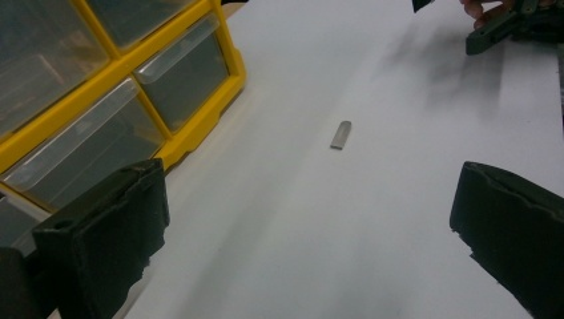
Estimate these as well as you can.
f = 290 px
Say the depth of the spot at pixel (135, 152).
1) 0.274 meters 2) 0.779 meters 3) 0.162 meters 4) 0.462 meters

1) 0.274 meters

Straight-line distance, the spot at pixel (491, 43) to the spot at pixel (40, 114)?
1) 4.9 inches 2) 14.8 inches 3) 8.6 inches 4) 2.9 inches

2) 14.8 inches

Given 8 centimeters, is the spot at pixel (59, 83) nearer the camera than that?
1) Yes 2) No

2) No

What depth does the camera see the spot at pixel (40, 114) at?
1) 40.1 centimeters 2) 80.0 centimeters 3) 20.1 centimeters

3) 20.1 centimeters

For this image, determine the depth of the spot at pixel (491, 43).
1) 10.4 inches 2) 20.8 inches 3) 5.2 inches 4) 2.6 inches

1) 10.4 inches

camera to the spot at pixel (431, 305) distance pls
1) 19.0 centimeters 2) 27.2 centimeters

1) 19.0 centimeters

